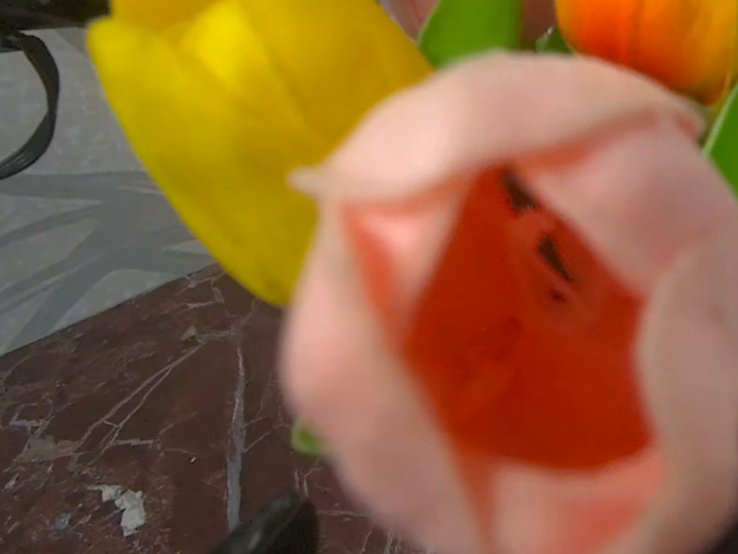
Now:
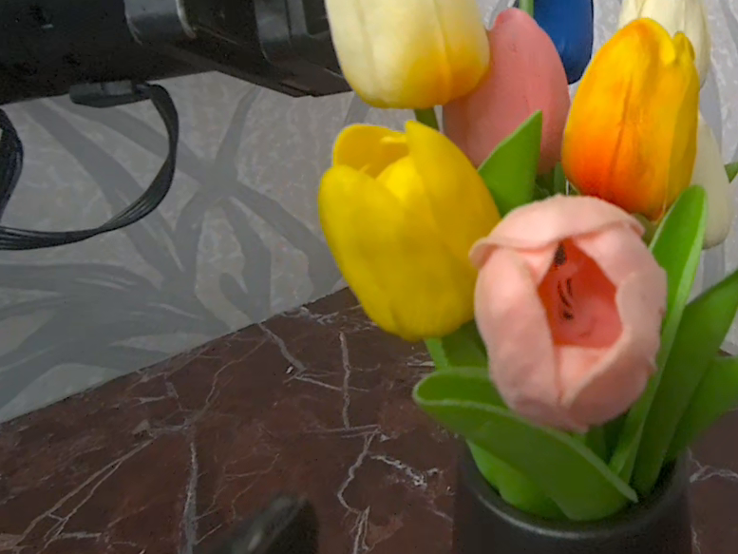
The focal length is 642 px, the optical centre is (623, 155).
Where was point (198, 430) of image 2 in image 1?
[245, 336]
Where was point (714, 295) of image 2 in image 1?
out of view
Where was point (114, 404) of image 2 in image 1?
[163, 310]
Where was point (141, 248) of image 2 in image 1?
hidden
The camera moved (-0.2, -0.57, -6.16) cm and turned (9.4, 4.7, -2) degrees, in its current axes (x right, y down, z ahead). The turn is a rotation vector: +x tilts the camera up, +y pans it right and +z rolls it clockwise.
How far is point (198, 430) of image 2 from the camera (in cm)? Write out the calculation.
In image 1: (245, 336)
Lens distortion: small, but non-square pixels can throw off triangulation
Depth by eye ~ 50.5 cm
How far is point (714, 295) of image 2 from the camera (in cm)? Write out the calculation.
In image 1: out of view, so can't triangulate
Depth by eye ~ 15.9 cm
